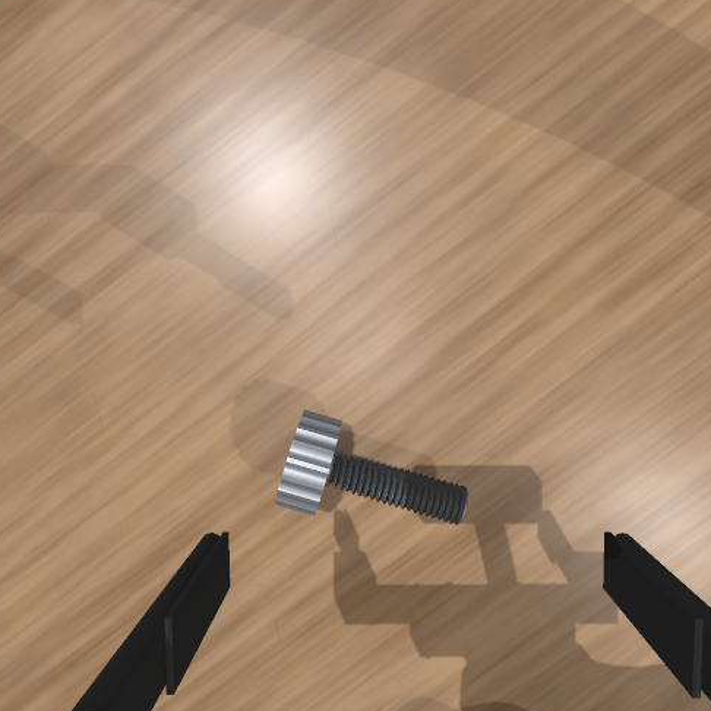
Query: Distance of the bolt seen at 359,476 from the lens? Report lengths in millimetres.
Result: 255 millimeters
Query: Guess how far the spot at pixel 97,391 is from the lens. Report lengths in millimetres.
Result: 285 millimeters
Query: How much distance separates the camera from the spot at pixel 299,167? Report lengths in millimetres.
Result: 274 millimeters
